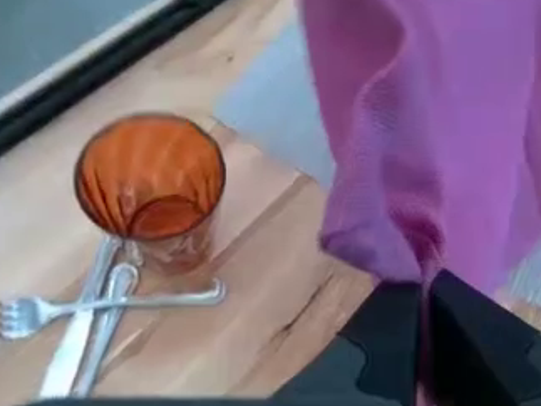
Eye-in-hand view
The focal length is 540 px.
Input: Distance of the surface at (97, 294) from the lens?
[A] 43.7cm
[B] 75.7cm
Output: [A]
Input: How far from the camera would you say the surface at (498, 338) is?
[A] 6.9cm
[B] 31.5cm
[C] 67.4cm
[D] 14.7cm
Output: [A]
Input: Can you tell how far the surface at (339, 292) is from the camera?
[A] 12.5cm
[B] 44.9cm
[C] 23.7cm
Output: [B]
Input: If you measured straight from the surface at (116, 264) to the surface at (339, 292) with a ruler, what would you get?
[A] 24.8cm
[B] 17.6cm
[C] 12.4cm
Output: [B]
